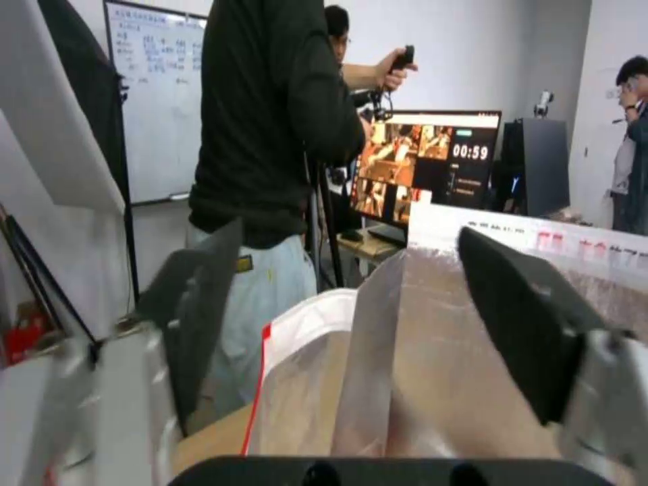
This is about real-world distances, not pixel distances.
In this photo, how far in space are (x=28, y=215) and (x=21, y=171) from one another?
20.0cm

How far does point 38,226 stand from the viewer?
6.627ft

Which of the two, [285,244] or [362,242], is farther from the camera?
[362,242]

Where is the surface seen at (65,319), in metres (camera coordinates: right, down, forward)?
(-1.632, 0.353, 2.037)

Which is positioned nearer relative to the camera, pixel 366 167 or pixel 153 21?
pixel 366 167

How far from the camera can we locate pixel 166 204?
239.3 centimetres

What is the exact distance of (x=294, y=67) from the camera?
0.722 metres

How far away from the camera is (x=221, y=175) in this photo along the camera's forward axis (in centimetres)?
81.1

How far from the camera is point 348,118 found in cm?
79.8

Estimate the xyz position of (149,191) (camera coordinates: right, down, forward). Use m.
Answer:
(-1.197, -0.277, 2.234)

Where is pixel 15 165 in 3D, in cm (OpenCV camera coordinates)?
(-181.7, -35.2, 190.4)

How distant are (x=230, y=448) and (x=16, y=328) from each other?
199.6cm

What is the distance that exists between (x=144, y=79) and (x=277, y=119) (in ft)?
5.683

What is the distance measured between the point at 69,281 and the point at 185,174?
0.925 m

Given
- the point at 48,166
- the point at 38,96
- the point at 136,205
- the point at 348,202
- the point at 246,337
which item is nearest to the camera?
the point at 246,337

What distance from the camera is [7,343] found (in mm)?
1660

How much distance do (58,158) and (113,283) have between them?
1.212 meters

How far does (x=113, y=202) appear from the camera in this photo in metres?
1.289

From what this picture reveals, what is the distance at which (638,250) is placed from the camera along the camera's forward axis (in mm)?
249

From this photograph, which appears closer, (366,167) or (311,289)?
(311,289)

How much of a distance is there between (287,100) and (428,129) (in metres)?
0.864

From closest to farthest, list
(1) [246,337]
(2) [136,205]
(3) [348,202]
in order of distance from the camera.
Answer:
(1) [246,337] → (3) [348,202] → (2) [136,205]

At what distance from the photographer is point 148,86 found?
2.089 meters
